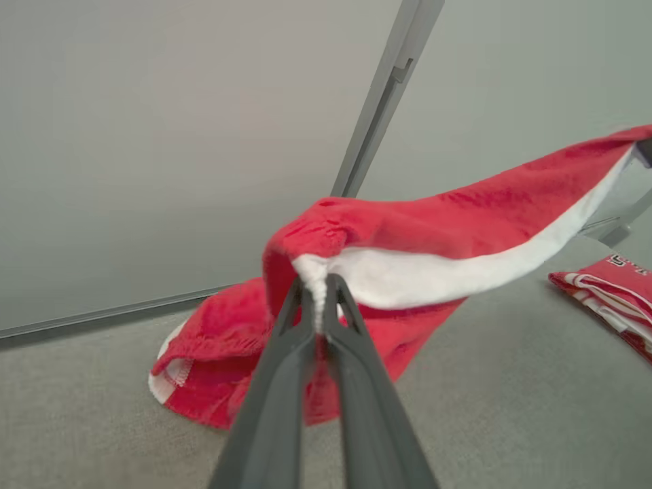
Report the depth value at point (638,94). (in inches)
I'd say 29.3 in.

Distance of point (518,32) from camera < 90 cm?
Yep

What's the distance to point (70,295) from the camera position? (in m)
0.450 m.

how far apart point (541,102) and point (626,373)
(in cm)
Approximately 49.5 cm.

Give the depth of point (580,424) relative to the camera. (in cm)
Somewhere near 29.7 cm.

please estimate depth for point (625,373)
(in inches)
Depth: 14.7 in.

